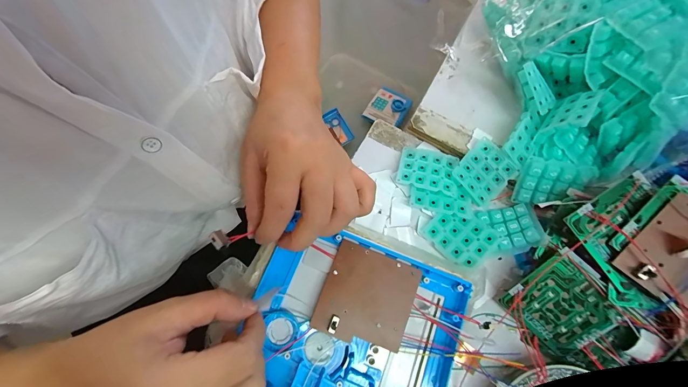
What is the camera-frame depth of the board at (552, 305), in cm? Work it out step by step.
Edge pixels: (535, 269), (594, 340)
Physical size parallel to the image plane ~ 8.0 cm
Apparent size = sqrt((594 - 535)**2 + (340 - 269)**2) = 92 px
Focal length ~ 300 px
Distance from the camera = focal length * physical size / apparent size = 300 * 8.0 / 92 = 26.1 cm
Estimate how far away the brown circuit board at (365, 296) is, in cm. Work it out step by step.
Edge pixels: (379, 252), (345, 342)
Physical size parallel to the image plane ~ 7.8 cm
Apparent size = sqrt((379 - 345)**2 + (342 - 252)**2) = 96 px
Distance from the camera = focal length * physical size / apparent size = 300 * 7.8 / 96 = 24.4 cm
